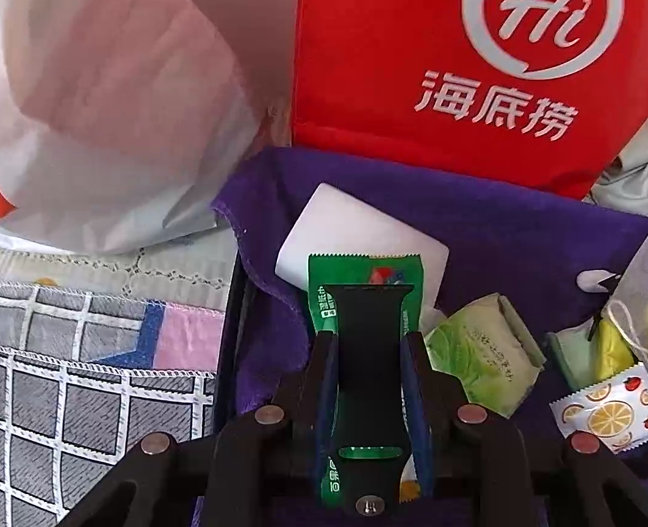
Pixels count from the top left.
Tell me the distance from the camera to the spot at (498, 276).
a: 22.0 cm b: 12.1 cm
a
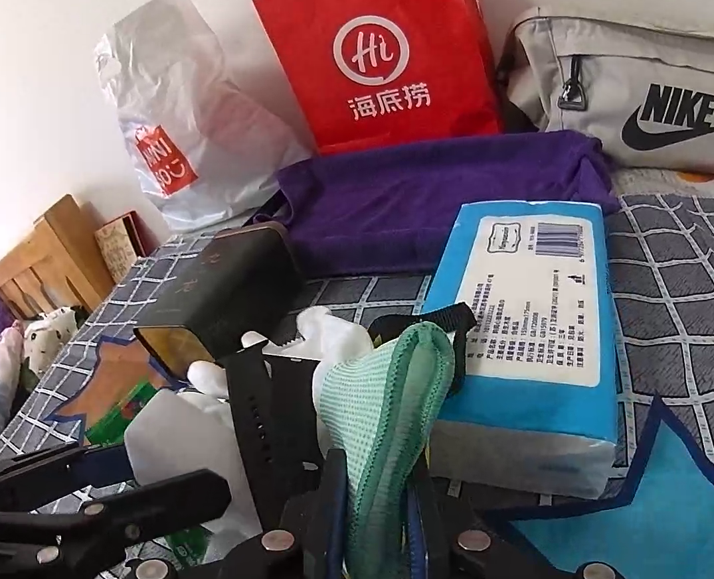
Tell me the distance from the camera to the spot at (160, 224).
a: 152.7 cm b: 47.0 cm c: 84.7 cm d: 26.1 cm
c
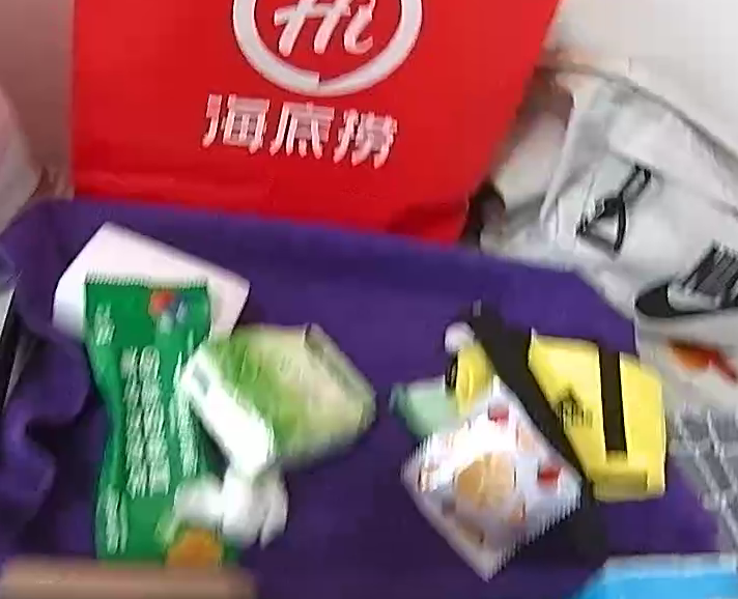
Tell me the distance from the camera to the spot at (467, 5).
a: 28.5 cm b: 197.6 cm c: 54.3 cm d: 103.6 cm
a
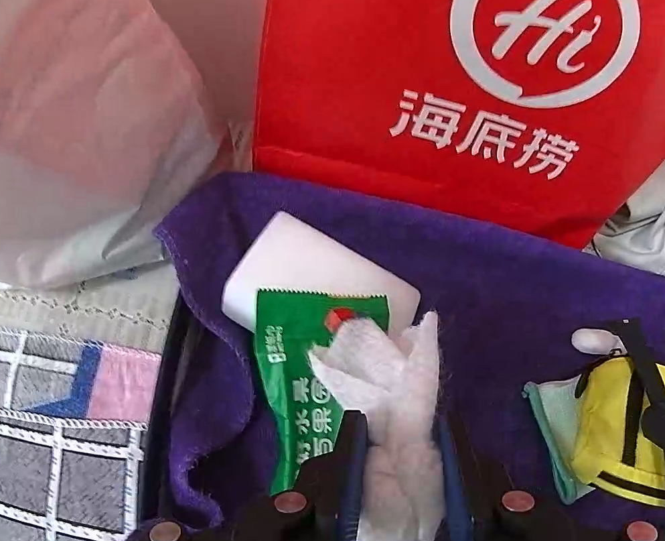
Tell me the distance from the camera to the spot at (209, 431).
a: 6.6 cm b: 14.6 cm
b
